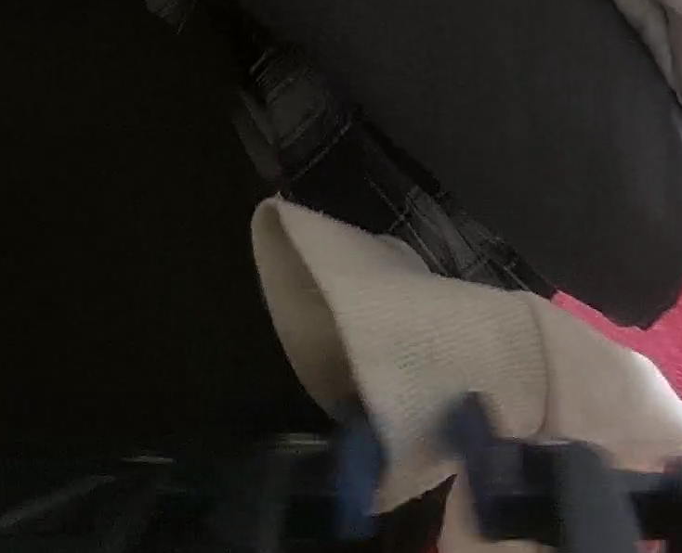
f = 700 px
How far into the scene is pixel x=13, y=493, counting from the camera in mm?
Answer:
around 84 mm
What depth does the camera see pixel x=229, y=477 at in mm?
Answer:
around 93 mm
What's the depth to pixel x=574, y=462 in mm?
Answer:
around 97 mm
Not the pixel distance, the real one: how far is pixel x=234, y=522 from pixel x=574, y=462 in mm?
Answer:
around 50 mm
If I'm looking through this camera, how far away is pixel x=234, y=522 in mm?
Answer:
around 81 mm
Can you measure pixel x=13, y=493 to pixel x=229, y=477 in mm?
Answer:
around 31 mm
